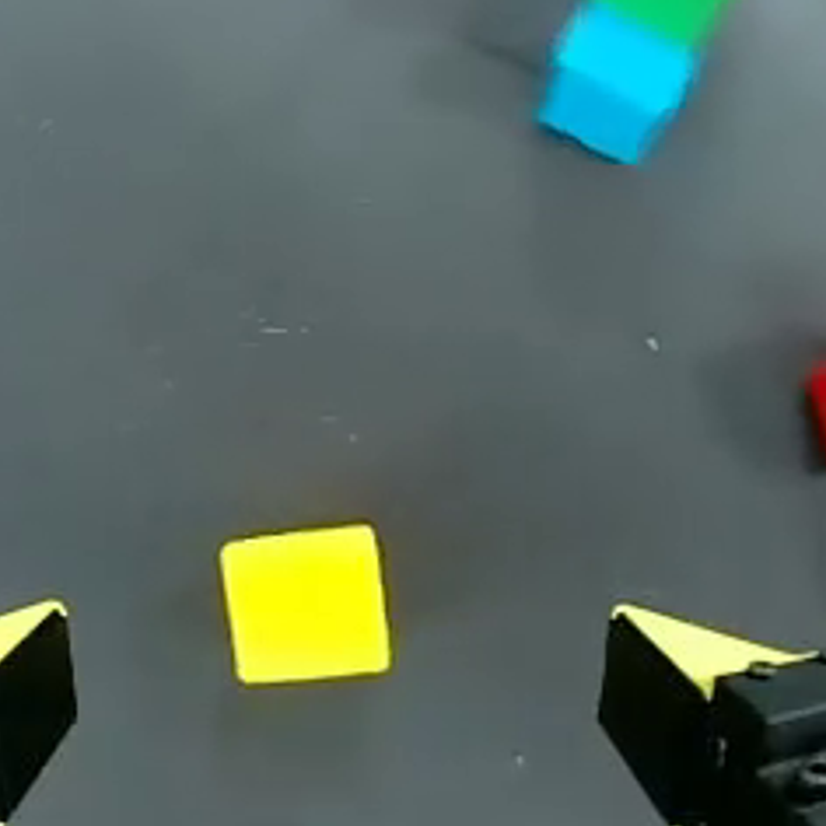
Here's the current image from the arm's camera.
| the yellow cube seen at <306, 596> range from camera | 14.5 cm |
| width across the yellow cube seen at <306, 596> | 3.3 cm |
